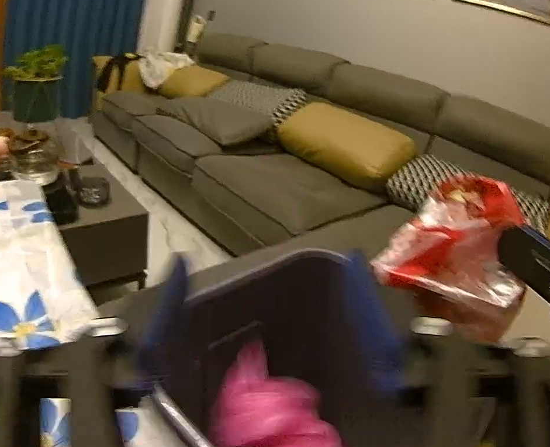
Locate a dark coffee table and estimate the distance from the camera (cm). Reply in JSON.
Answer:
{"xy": [100, 214], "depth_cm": 83.1}

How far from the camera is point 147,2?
2496mm

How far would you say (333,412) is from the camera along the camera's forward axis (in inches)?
14.29

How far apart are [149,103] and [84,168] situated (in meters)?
1.11

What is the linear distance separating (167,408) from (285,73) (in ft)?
6.64

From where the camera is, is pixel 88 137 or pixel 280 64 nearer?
pixel 280 64

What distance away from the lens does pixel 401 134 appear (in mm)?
1457

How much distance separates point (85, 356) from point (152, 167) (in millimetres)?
1759

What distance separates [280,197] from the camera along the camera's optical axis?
3.991ft

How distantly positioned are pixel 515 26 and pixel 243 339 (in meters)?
1.79

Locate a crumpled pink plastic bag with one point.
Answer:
(273,419)

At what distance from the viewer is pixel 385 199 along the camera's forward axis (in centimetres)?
140.5

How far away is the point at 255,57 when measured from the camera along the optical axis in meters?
2.11

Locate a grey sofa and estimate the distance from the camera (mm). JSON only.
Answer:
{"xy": [283, 189], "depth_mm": 1275}

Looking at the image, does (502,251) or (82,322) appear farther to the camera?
(82,322)

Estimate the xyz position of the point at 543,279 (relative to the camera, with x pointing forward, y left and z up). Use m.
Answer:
(0.118, -0.112, -0.028)

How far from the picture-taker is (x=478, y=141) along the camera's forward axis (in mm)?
1340

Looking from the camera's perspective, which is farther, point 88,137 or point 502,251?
point 88,137

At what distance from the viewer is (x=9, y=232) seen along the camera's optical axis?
32.7 cm

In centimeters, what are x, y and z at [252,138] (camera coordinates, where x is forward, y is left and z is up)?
(165.0, 10.5, 40.2)

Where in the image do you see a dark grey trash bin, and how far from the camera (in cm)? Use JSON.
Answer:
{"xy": [273, 279], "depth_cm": 32.0}
